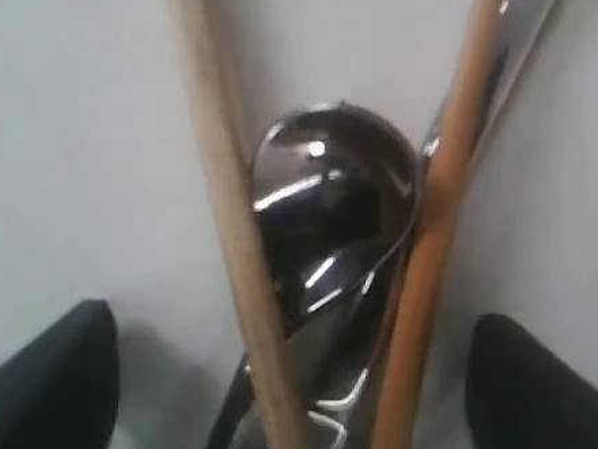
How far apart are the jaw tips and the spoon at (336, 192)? 4.0 centimeters
